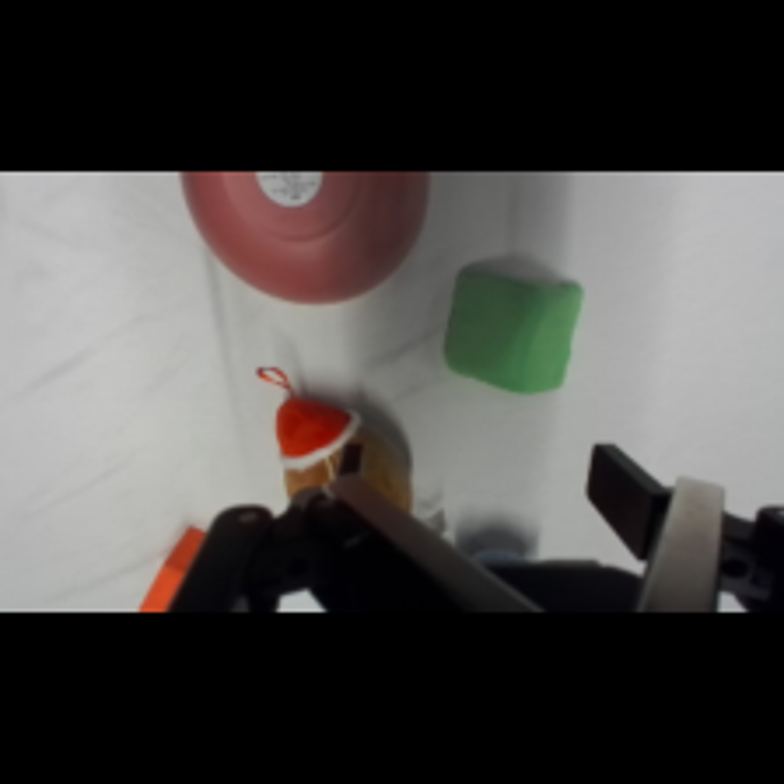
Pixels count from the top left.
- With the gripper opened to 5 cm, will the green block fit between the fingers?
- No.
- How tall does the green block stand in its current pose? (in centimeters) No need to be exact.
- About 4 cm.
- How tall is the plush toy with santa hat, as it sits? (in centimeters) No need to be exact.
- About 7 cm.
